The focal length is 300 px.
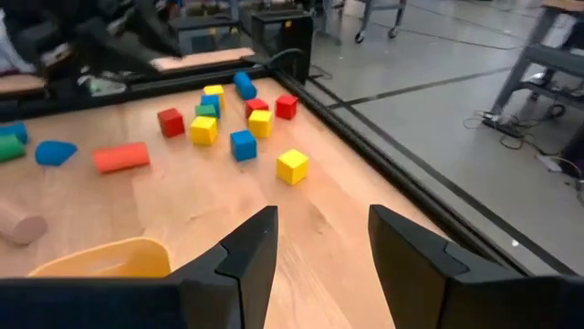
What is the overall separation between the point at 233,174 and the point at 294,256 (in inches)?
5.71

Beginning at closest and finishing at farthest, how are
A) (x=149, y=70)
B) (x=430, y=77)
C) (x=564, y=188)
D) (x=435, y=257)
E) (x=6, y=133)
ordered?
(x=435, y=257) < (x=149, y=70) < (x=6, y=133) < (x=564, y=188) < (x=430, y=77)

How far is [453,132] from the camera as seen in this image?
83.46 inches

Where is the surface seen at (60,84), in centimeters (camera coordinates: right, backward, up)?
(-35.6, -44.6, 12.3)

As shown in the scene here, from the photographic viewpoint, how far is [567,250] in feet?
4.549

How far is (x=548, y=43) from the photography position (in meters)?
2.027

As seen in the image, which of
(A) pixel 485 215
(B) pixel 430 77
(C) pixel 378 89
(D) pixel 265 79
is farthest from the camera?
(B) pixel 430 77

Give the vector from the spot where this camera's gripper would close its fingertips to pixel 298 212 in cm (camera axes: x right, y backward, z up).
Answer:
(-0.5, -23.8, -3.7)

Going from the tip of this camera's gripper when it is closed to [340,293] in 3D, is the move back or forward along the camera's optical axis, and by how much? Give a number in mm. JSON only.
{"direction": "forward", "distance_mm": 165}

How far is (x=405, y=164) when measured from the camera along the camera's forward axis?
182.9cm

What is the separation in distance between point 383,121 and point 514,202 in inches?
37.87

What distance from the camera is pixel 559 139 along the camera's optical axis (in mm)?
2076

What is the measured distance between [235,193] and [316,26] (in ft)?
12.304

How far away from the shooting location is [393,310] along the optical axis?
0.083m

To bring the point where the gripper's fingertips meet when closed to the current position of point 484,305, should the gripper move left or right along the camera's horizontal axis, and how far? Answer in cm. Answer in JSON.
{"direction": "right", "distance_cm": 2.1}

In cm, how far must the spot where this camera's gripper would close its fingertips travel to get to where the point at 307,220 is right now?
23.4

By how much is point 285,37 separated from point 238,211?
7.166ft

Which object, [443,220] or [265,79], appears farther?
[265,79]

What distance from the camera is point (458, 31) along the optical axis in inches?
148.15

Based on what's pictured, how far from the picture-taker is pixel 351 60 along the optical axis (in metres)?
3.072

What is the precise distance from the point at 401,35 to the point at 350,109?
7.126 ft

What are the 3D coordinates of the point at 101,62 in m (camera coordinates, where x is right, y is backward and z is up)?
(-0.208, -0.317, 0.111)

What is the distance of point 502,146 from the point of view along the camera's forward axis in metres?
2.020

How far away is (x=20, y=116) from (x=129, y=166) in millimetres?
227

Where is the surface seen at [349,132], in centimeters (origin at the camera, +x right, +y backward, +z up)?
(8.6, -45.5, 5.1)

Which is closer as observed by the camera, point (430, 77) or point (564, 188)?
point (564, 188)

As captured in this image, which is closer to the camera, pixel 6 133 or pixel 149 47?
pixel 149 47
